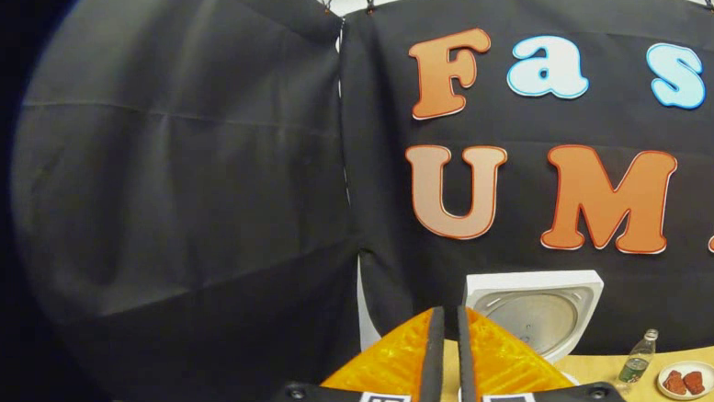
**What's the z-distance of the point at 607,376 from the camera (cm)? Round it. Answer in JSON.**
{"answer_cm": 42}

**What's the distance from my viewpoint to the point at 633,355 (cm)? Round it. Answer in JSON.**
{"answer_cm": 33}

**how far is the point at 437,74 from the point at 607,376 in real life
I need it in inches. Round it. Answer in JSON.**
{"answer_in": 45}

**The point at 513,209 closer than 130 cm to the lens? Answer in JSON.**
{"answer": true}

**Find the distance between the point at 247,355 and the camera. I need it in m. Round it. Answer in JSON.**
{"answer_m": 0.66}

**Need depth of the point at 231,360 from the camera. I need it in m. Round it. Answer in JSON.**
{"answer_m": 0.61}

